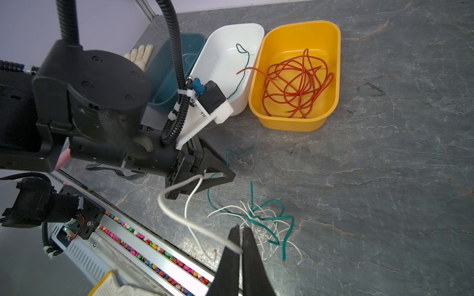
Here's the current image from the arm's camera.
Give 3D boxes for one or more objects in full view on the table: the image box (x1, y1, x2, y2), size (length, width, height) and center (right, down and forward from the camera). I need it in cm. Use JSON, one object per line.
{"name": "yellow plastic bin", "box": [249, 20, 341, 132], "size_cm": [24.8, 16.9, 6.6], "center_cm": [12.6, -14.6, 36.2]}

